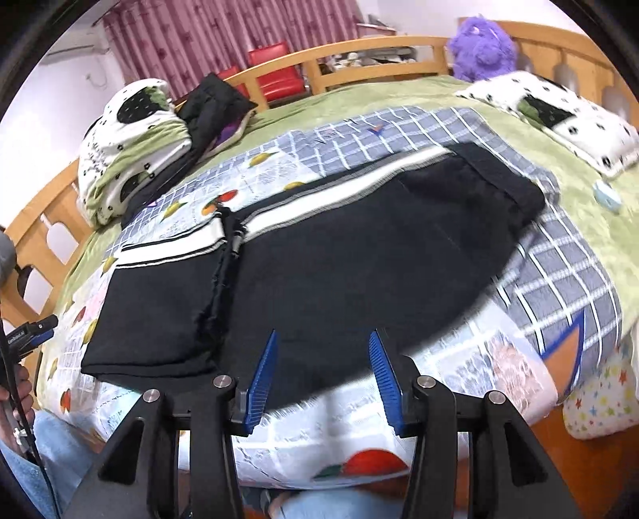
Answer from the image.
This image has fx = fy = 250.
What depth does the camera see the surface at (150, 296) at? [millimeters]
I'd say 253 mm.
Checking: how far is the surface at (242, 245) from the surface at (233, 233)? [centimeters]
1.9 cm or so.
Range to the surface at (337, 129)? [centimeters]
53.0 cm or so.
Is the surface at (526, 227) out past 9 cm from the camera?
yes
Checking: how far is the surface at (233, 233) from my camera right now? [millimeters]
The depth is 294 mm.
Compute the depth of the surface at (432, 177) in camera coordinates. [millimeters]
236 mm or so.
